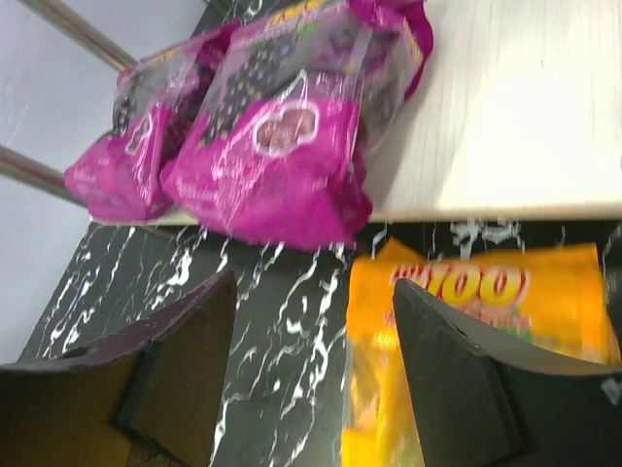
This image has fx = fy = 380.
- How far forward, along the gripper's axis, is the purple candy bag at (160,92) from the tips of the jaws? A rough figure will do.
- roughly 174 millimetres
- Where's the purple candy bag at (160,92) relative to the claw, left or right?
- left
